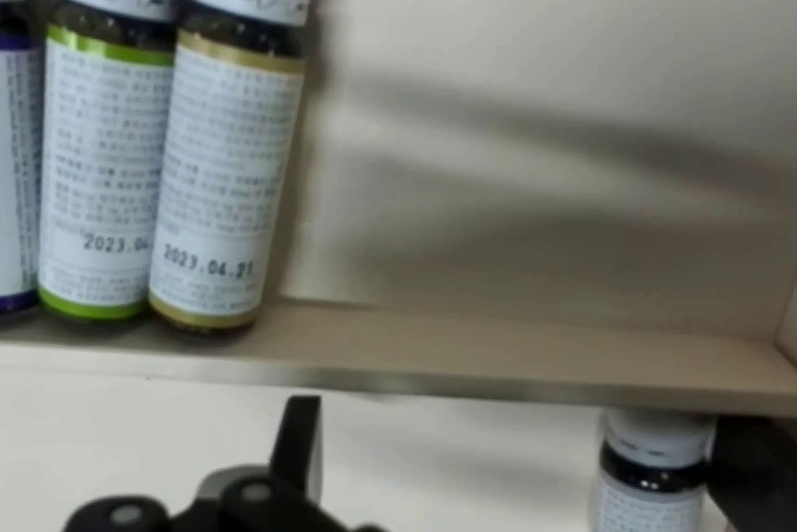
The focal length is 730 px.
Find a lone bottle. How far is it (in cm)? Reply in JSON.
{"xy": [649, 515], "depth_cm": 17.3}
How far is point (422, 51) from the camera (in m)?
0.149
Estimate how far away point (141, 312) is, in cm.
16.2
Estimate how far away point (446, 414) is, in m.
0.187
